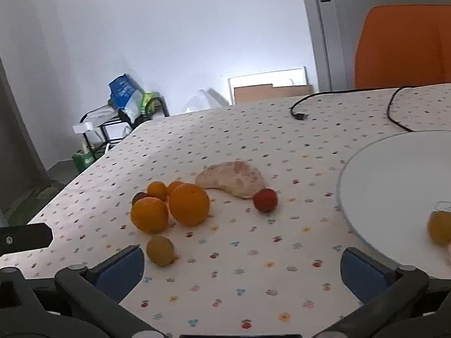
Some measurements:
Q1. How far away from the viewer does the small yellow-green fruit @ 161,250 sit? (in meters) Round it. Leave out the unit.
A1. 0.27

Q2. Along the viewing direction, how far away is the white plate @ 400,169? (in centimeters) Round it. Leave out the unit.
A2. 28

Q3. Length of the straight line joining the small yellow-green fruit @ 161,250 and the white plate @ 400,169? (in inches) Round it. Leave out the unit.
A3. 9

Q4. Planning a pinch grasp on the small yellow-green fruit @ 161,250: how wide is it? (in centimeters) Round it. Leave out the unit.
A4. 3

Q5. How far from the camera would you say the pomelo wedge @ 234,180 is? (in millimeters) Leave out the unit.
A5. 352

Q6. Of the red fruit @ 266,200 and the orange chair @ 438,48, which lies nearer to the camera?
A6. red fruit

